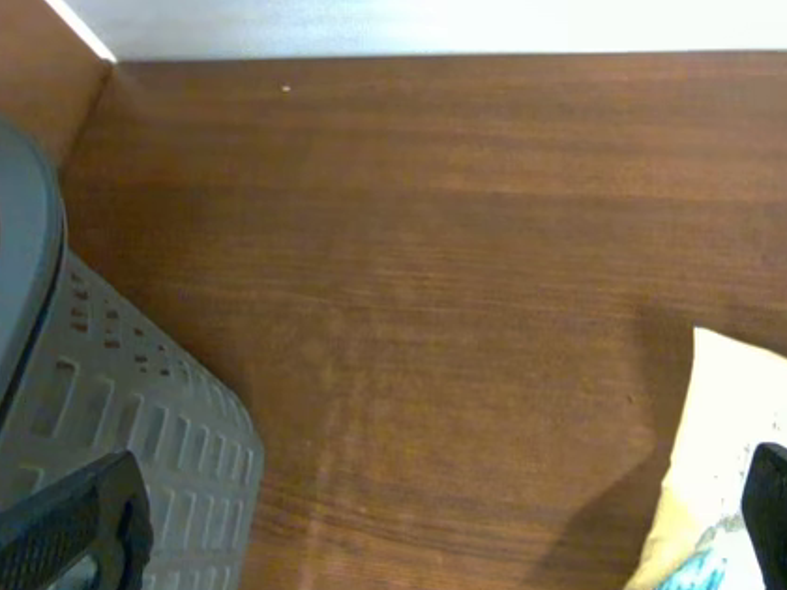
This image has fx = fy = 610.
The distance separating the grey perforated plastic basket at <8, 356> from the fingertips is 14.8 cm.
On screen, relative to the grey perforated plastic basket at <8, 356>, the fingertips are lower.
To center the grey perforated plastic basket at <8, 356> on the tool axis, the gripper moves 12.6 cm to the left and 2.6 cm down.
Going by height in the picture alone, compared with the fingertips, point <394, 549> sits lower.
